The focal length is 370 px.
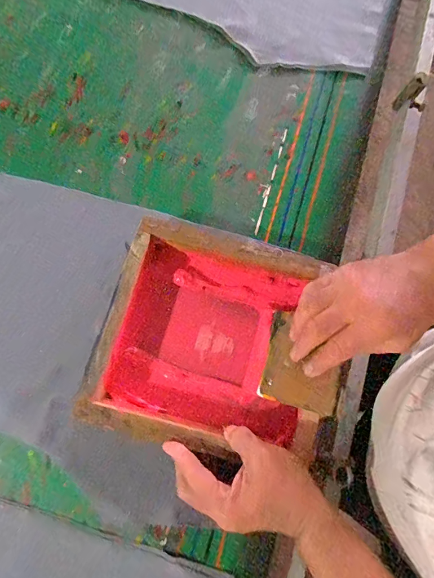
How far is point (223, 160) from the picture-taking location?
1.705ft

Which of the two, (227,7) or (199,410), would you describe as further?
(227,7)

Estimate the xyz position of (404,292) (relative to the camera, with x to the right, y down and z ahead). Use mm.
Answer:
(171, 3, 340)

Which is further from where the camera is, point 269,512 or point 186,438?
point 186,438

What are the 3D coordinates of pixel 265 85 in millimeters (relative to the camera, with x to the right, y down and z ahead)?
(72, -299, 546)

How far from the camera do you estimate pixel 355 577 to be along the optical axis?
1.063 ft

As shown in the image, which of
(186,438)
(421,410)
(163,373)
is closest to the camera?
(421,410)

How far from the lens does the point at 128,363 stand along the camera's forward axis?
438mm

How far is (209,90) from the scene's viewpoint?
53.9 centimetres

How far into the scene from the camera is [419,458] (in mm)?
327

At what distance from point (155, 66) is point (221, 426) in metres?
0.514

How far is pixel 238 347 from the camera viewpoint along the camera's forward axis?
1.535 ft

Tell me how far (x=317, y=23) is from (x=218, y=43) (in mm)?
156

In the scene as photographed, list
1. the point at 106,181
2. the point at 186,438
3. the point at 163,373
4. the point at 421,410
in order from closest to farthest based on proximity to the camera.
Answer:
1. the point at 421,410
2. the point at 186,438
3. the point at 163,373
4. the point at 106,181

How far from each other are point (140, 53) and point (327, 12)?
0.957ft

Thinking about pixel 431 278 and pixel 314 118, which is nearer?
pixel 431 278

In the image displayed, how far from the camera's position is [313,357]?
1.211 feet

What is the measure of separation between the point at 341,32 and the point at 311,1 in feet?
0.240

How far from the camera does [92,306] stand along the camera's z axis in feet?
1.570

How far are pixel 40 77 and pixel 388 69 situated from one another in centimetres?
51.2

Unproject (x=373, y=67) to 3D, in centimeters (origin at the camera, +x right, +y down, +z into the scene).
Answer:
(23.1, -32.8, 55.0)

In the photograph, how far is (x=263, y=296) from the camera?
1.557 feet

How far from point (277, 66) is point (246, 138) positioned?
12.6 cm
